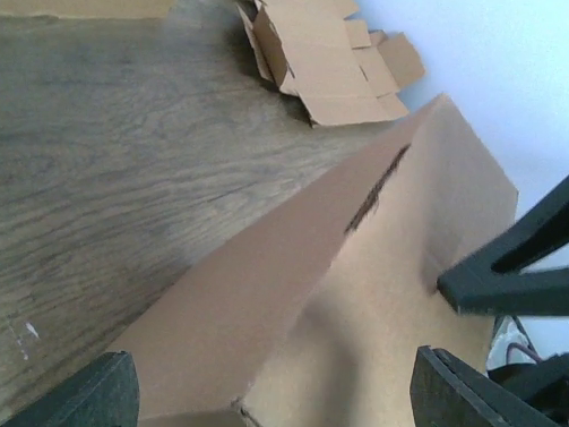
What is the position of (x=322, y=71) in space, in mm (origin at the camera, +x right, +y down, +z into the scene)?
(54, -201, 632)

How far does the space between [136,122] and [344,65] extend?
0.386m

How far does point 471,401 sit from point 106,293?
0.311m

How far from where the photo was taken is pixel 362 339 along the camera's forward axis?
0.380 ft

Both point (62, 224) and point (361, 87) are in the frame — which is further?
point (361, 87)

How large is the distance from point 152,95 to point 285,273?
1.108ft

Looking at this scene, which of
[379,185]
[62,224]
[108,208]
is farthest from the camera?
[108,208]

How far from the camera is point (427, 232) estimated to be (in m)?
0.157

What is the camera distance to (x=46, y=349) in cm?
29.4

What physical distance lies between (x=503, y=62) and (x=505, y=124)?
3.59 inches

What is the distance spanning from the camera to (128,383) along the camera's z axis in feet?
0.310

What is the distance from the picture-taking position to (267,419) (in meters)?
0.091

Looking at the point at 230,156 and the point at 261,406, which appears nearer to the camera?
the point at 261,406

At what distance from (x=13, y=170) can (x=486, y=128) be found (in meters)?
0.659

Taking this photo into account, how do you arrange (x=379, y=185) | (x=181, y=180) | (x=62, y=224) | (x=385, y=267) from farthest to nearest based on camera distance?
(x=181, y=180) > (x=62, y=224) > (x=379, y=185) > (x=385, y=267)

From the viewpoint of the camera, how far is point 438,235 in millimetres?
161

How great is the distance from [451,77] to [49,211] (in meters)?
0.630

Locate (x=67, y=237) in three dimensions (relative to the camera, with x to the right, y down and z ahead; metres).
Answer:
(-0.164, 0.018, 0.329)

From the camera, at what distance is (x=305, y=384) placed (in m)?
0.100

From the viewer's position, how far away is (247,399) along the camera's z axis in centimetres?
9.1

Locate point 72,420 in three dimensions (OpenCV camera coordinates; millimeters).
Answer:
(-34, 33, 69)

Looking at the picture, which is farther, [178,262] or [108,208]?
[178,262]

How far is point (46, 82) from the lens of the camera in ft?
1.189
